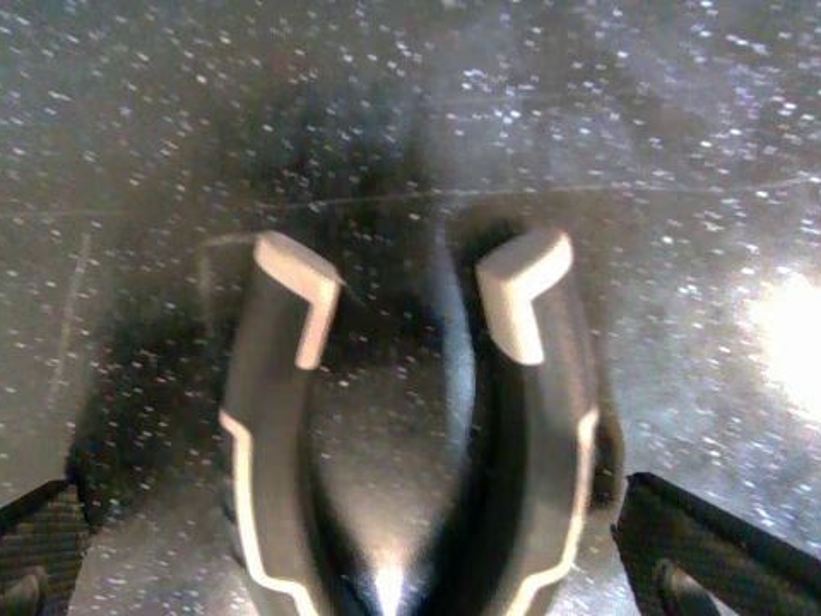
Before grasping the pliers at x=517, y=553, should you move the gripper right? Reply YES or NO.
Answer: YES
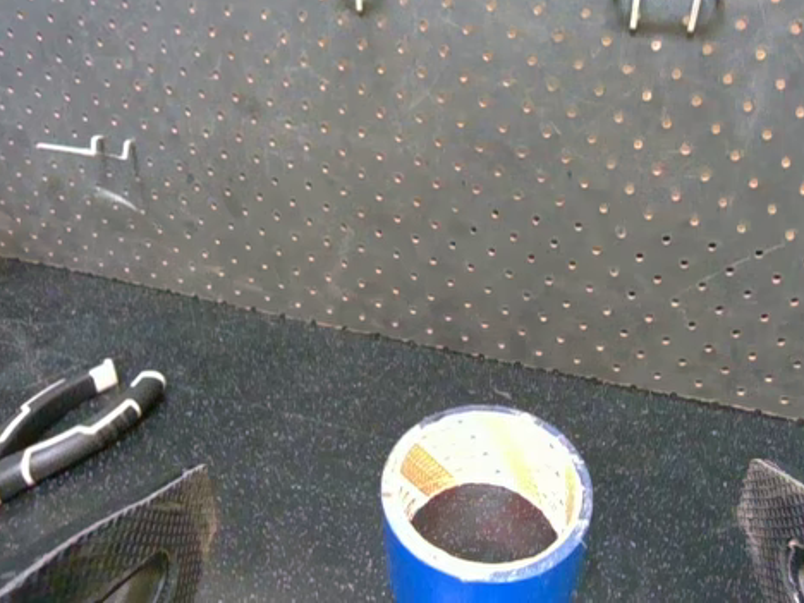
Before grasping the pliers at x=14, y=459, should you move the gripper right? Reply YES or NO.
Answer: NO
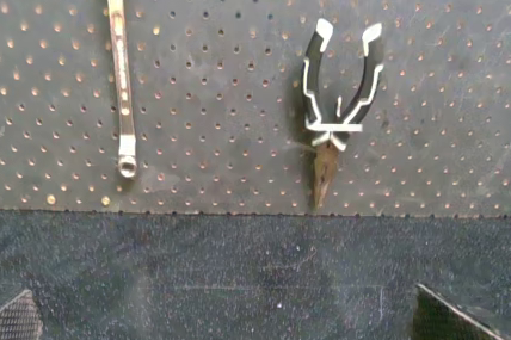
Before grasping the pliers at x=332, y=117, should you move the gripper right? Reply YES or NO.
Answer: YES
